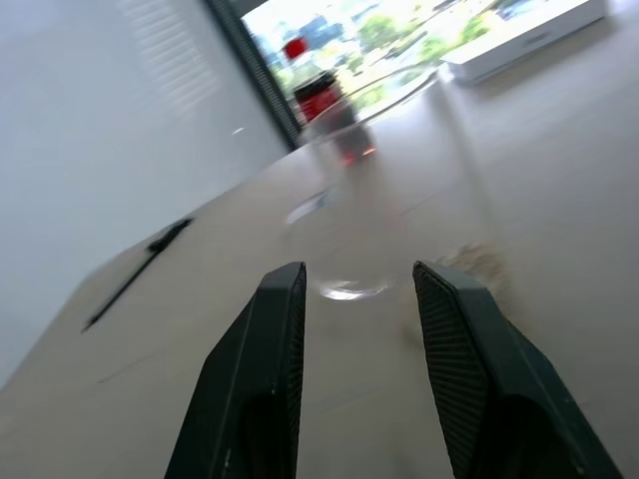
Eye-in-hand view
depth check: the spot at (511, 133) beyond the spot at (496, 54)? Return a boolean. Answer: False
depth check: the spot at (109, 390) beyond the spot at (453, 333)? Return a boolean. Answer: True
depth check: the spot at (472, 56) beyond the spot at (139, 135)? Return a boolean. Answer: False
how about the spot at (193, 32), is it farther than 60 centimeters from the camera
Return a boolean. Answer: True
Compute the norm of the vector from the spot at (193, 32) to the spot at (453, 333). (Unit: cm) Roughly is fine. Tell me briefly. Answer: They're about 90 centimeters apart.
